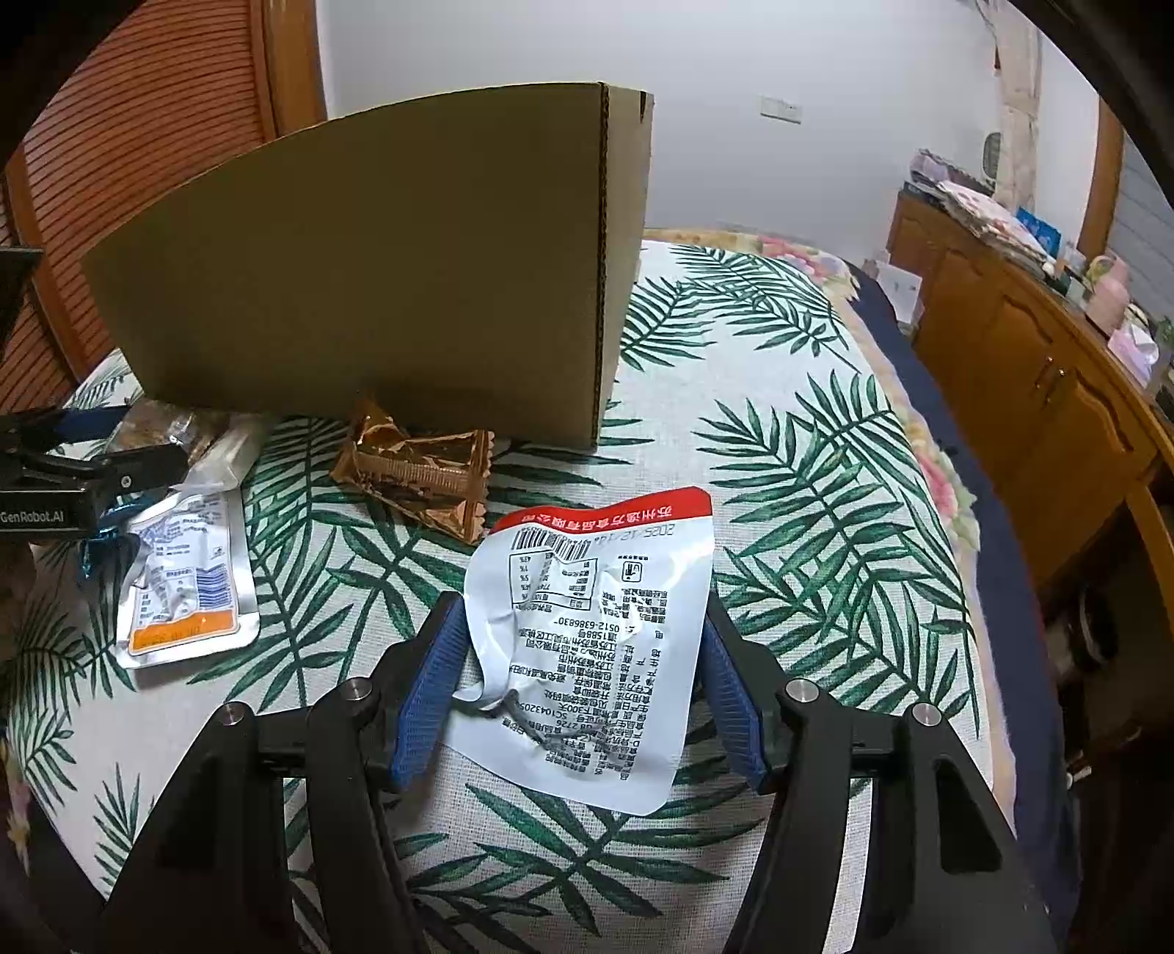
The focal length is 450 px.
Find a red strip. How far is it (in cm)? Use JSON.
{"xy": [687, 501], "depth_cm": 11.2}
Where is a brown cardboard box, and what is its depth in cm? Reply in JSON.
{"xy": [438, 256], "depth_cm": 11.2}
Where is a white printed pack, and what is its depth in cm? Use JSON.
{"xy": [585, 607], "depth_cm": 10.2}
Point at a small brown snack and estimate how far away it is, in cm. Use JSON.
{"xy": [434, 478], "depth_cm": 13.9}
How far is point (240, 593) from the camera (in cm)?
12.2
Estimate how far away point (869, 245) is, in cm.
151.7
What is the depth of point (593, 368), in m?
0.14
